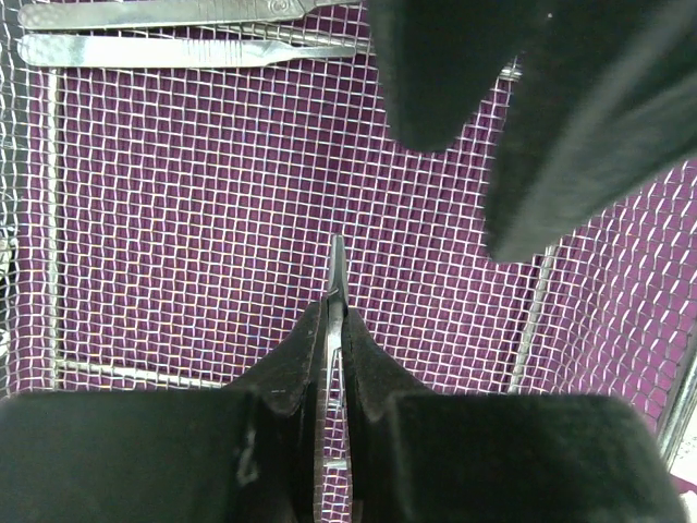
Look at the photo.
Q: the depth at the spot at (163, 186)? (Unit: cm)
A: ~18 centimeters.
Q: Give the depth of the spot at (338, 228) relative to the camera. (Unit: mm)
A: ~178 millimeters.
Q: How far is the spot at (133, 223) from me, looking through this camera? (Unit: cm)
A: ~18 centimeters.
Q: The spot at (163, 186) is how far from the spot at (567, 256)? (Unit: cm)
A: ~17 centimeters.
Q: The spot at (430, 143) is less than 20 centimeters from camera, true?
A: Yep.
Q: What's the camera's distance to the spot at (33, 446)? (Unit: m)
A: ~0.03 meters.
